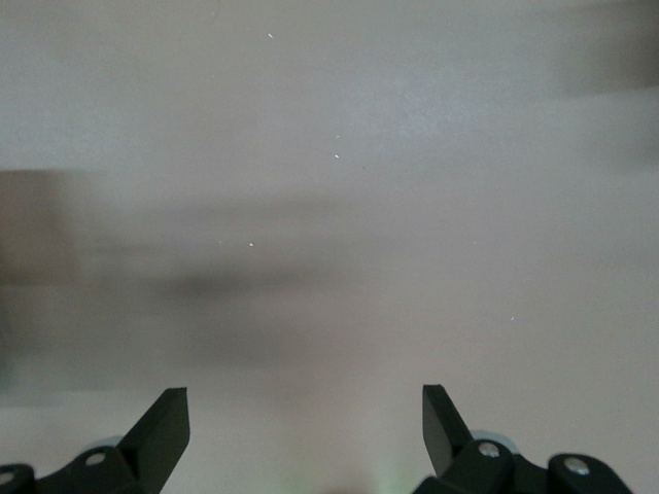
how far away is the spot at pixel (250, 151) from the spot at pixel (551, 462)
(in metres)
Looks like 0.50 metres.
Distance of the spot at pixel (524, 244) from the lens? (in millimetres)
About 545 millimetres.
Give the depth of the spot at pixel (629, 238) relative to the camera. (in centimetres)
About 53 centimetres from the camera.
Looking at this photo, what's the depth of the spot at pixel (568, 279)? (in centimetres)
55 centimetres or so.
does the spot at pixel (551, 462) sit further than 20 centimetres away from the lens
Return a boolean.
false
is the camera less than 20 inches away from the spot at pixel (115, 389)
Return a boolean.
false
